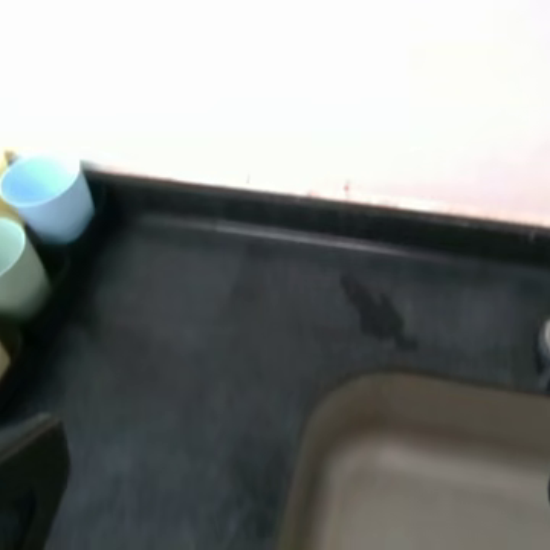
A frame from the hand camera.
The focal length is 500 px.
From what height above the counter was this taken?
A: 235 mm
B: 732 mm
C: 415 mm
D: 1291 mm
C
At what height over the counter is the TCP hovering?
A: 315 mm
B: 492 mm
A
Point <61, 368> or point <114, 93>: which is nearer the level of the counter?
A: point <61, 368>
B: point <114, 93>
A
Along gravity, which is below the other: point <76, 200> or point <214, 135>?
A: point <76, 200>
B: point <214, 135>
A
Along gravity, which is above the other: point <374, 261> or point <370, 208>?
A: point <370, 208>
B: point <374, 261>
A
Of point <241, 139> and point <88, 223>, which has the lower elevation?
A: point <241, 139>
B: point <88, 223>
B
